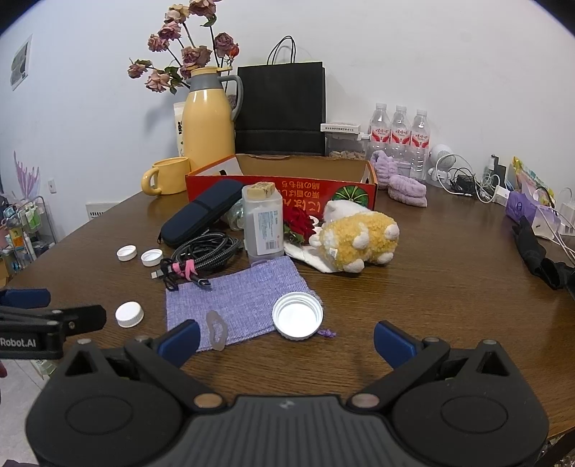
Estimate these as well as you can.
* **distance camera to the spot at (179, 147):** 69.6 centimetres
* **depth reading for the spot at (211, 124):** 57.9 centimetres
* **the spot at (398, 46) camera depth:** 56.1 centimetres
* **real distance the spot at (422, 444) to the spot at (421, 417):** 0.9 centimetres
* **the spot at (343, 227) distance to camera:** 27.7 centimetres
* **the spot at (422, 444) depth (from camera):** 3.8 centimetres
